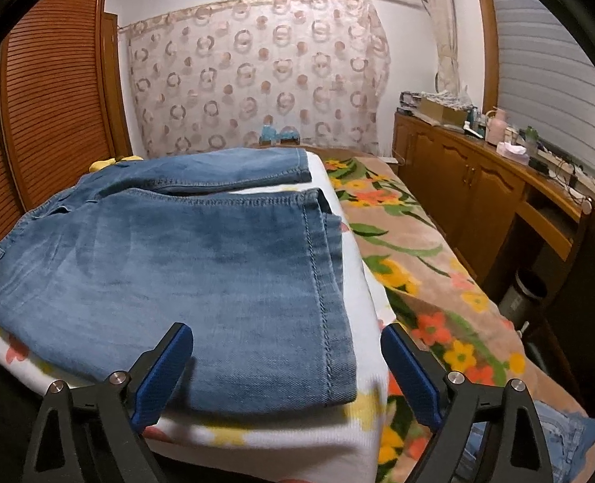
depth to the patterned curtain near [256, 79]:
67in.
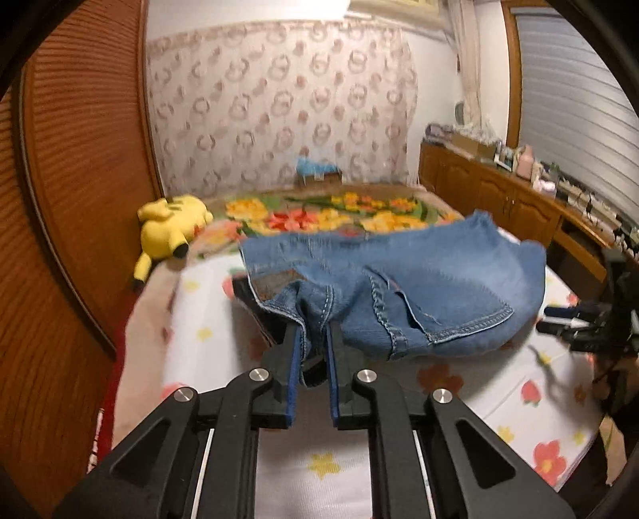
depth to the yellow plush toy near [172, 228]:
29in.
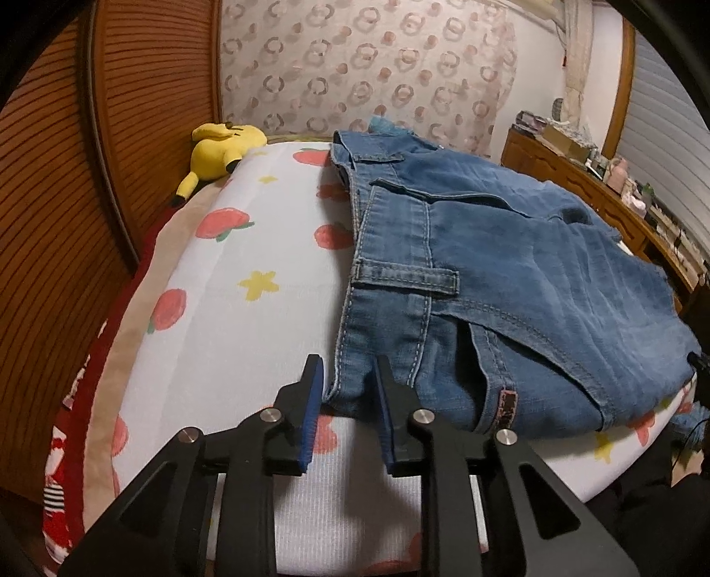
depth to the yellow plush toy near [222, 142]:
28in.
